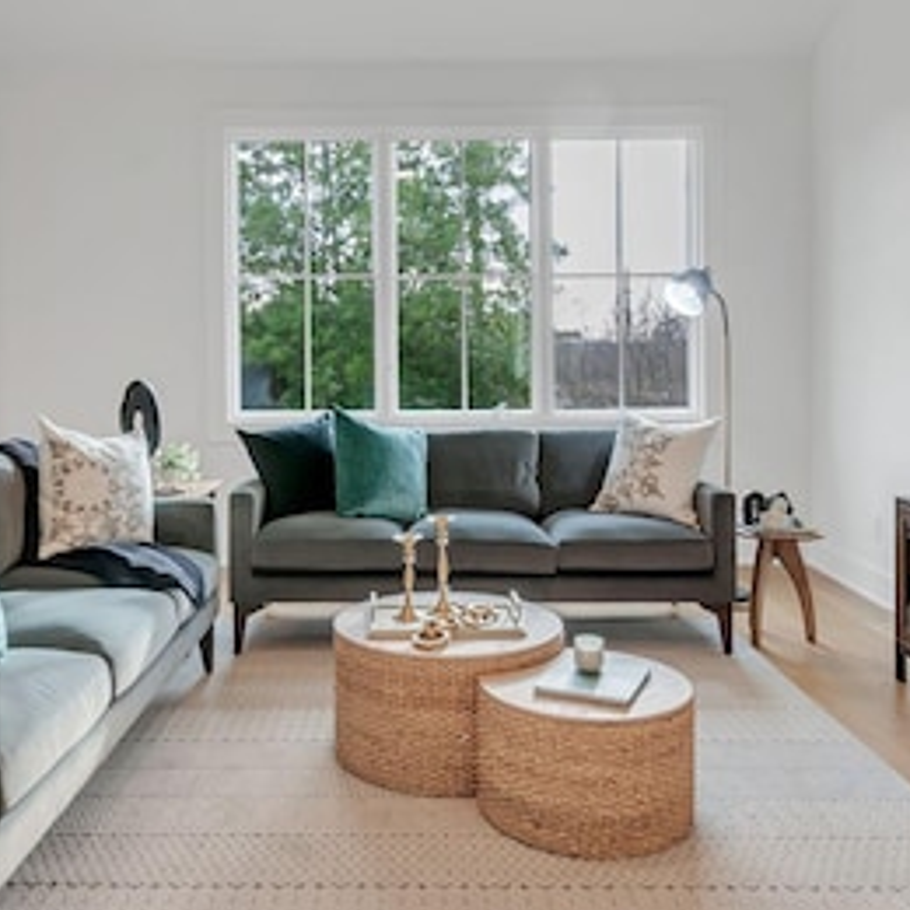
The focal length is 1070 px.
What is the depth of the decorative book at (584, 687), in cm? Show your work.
Endpoints: (539, 674), (649, 684)
True span ≈ 27.1 cm
Span in pixels = sqrt((649 - 539)^2 + (684 - 674)^2) = 110 px
Distance from the camera = focal length * true span / span in pixels = 1070 * 27.1 / 110 = 263.6 cm
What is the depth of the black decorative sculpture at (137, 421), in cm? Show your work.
Endpoints: (150, 386), (150, 453)
True span ≈ 27.9 cm
Span in pixels = 453 - 386 = 67 px
Distance from the camera = focal length * true span / span in pixels = 1070 * 27.9 / 67 = 445.6 cm
